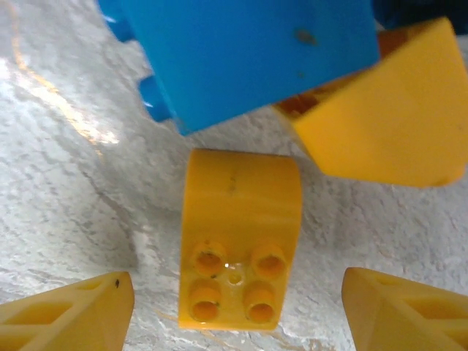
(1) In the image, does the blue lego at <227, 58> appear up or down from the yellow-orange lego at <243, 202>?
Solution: up
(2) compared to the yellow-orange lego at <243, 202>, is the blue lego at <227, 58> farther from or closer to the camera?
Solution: closer
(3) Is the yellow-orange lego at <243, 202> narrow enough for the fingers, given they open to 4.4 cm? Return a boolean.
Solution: true
